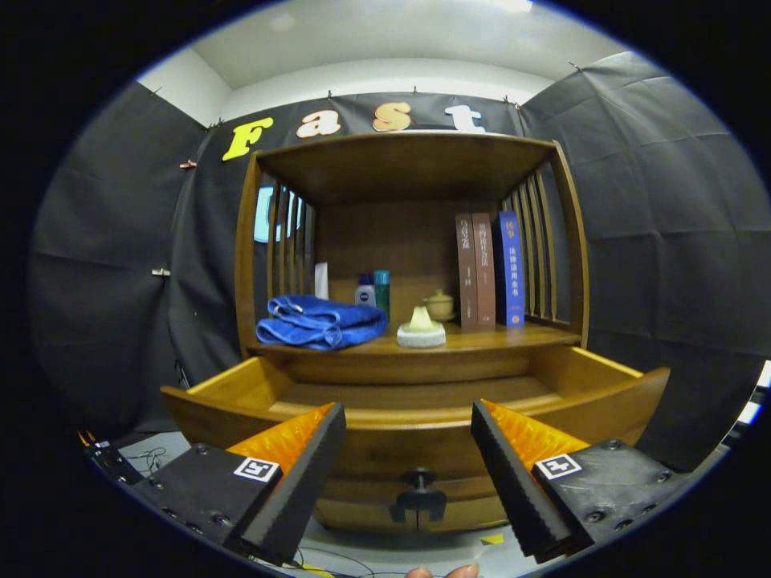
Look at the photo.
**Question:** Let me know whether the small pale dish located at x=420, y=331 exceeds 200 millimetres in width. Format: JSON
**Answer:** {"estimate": false}

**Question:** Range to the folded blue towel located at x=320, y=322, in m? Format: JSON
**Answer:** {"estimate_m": 0.387}

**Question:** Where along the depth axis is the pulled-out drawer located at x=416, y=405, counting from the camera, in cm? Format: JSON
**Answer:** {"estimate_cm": 37.6}

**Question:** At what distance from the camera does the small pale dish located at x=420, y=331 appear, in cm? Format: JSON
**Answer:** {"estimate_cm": 38.1}

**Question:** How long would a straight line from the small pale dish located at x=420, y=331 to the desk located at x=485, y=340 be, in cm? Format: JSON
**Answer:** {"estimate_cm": 10.4}

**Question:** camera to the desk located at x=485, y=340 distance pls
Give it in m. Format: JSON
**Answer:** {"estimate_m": 0.392}

